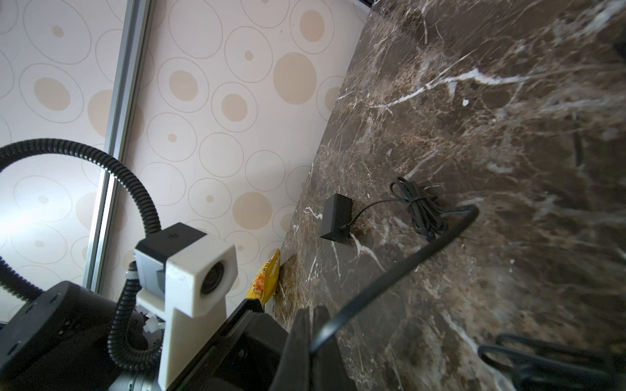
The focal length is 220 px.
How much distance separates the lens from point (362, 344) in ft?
0.63

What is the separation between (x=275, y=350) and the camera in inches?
5.70

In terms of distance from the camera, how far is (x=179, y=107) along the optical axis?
0.50 meters

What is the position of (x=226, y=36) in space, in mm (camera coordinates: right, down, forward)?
(-188, -321, 475)

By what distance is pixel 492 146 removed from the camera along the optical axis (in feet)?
0.45

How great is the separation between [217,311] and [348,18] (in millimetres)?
599

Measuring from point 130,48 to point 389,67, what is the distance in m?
0.49

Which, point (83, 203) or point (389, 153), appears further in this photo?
point (83, 203)

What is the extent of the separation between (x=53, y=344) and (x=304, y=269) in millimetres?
284

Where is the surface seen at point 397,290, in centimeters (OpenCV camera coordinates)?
(6.7, 7.2, 17.3)

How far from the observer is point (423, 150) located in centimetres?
19.1

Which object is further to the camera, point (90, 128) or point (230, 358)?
point (90, 128)

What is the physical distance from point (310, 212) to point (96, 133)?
1.627ft

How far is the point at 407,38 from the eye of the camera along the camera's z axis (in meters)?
0.27

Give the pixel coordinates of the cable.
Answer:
(399, 267)

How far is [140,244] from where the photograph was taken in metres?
0.12

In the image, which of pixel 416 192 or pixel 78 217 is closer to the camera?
pixel 416 192

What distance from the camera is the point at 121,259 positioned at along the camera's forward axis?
1.870 ft
